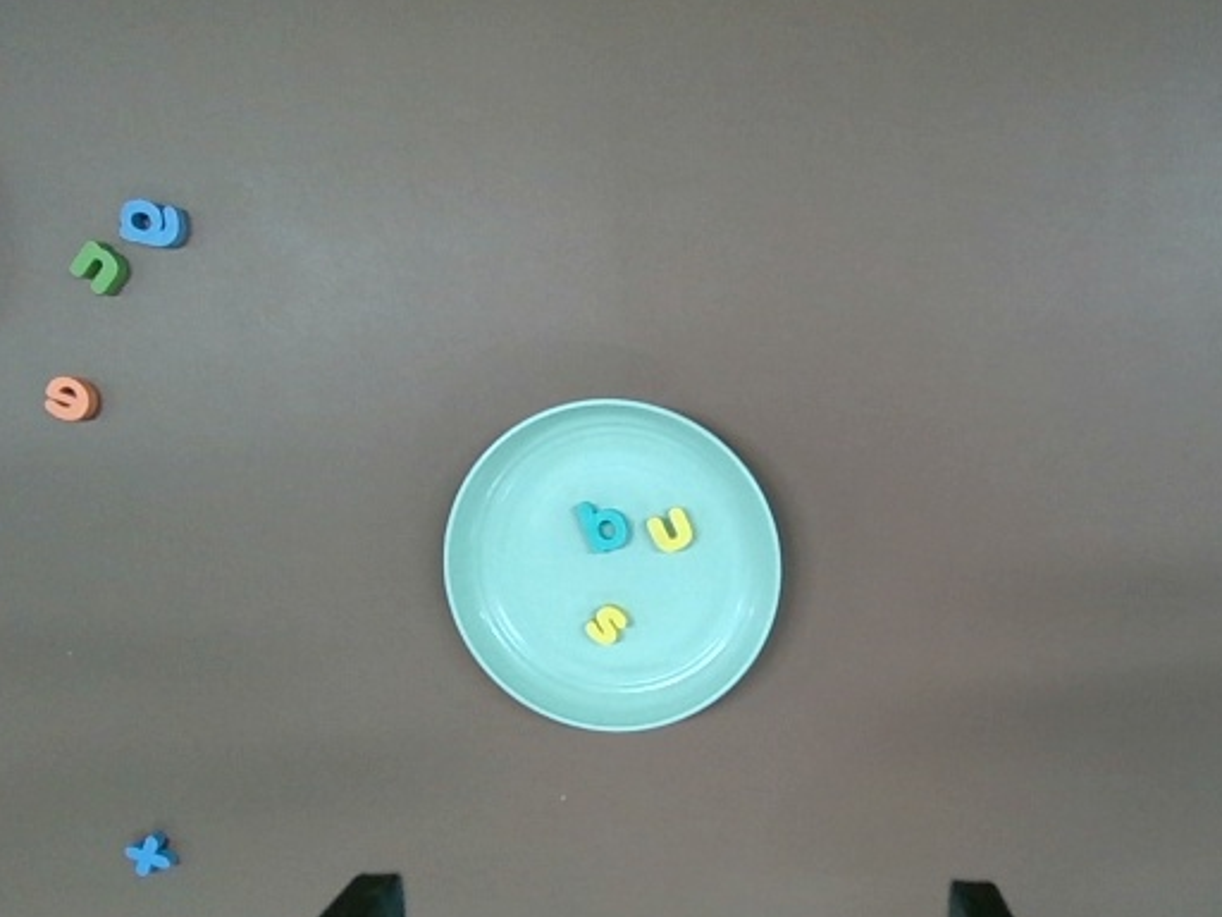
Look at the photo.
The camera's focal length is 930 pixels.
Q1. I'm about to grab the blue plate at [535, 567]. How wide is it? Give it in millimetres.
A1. about 196mm

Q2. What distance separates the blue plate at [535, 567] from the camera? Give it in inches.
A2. about 22.1in

